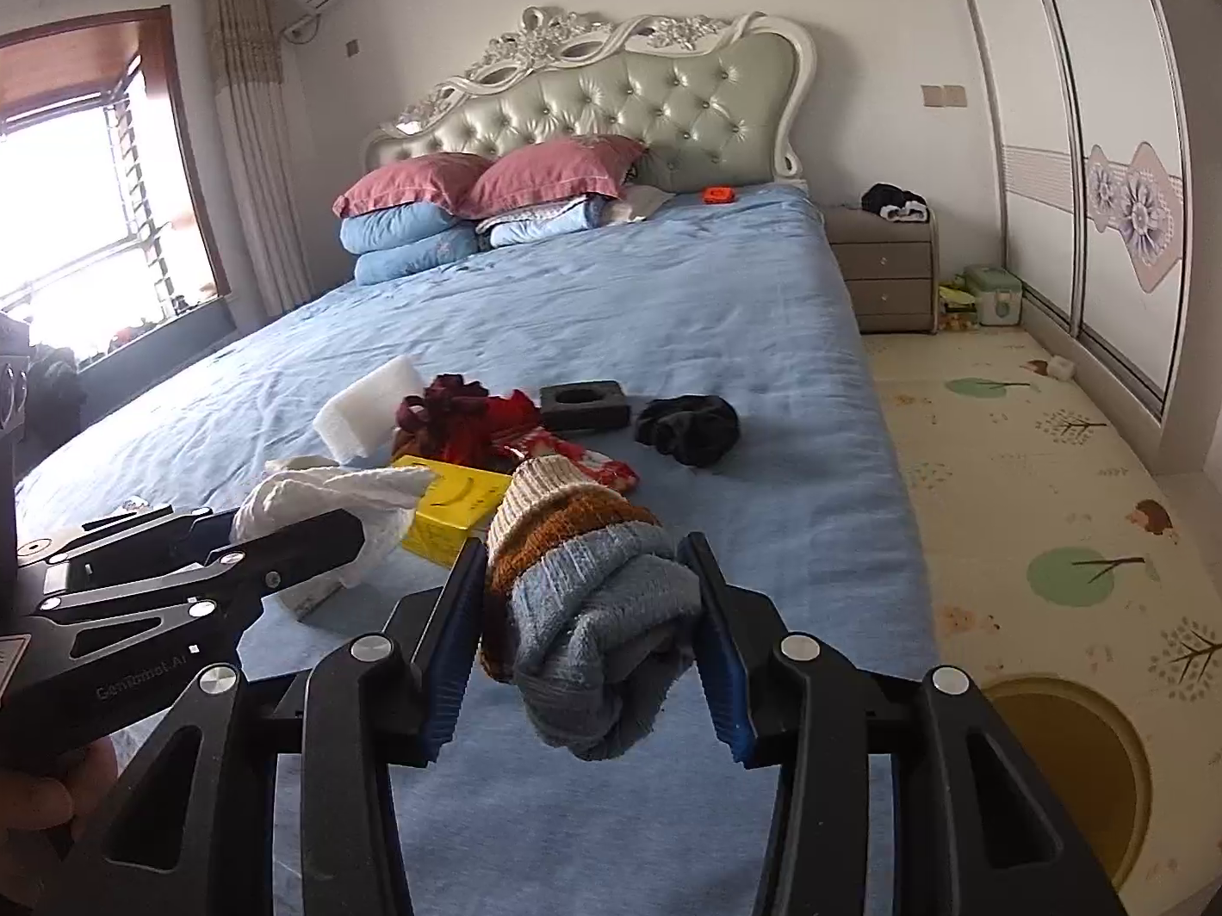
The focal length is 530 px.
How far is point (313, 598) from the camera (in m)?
0.273
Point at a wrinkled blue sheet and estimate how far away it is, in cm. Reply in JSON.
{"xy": [530, 850], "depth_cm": 13.3}
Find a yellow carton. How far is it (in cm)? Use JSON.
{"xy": [459, 504], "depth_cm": 27.3}
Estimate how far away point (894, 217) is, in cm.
145.8
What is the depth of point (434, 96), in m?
2.084
